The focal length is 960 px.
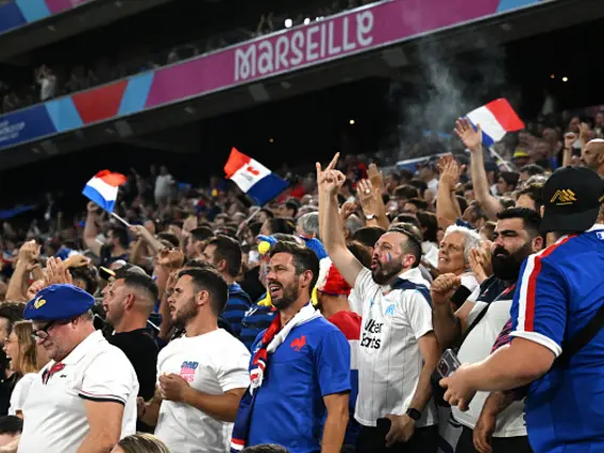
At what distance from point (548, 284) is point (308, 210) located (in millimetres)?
5441

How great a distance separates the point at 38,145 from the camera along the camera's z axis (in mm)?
25414

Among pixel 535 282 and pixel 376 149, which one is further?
pixel 376 149

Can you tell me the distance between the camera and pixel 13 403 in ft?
17.5

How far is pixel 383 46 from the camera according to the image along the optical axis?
16.1m

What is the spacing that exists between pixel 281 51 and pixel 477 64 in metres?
3.81

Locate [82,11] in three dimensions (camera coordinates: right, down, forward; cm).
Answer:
(-556, -545, 2450)

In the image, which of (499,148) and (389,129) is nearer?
(499,148)

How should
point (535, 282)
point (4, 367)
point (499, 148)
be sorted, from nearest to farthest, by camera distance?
point (535, 282) → point (4, 367) → point (499, 148)

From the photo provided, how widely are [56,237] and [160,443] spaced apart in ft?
57.9

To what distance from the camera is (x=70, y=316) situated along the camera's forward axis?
13.3 ft

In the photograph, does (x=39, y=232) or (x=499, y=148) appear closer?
(x=499, y=148)

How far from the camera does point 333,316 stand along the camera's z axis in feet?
16.8

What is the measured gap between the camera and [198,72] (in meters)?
20.6

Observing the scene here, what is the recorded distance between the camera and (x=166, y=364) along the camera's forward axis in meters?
4.67

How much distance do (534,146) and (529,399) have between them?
324 inches

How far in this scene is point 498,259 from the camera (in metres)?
4.17

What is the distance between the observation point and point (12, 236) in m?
23.2

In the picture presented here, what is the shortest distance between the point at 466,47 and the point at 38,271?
9153 mm

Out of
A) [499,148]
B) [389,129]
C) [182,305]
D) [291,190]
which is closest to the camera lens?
[182,305]

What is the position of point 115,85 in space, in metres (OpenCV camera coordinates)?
(-4.39, -3.31, 22.75)

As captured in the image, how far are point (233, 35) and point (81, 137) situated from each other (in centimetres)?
560

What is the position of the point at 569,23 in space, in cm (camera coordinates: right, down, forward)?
(397, -300, 1425)
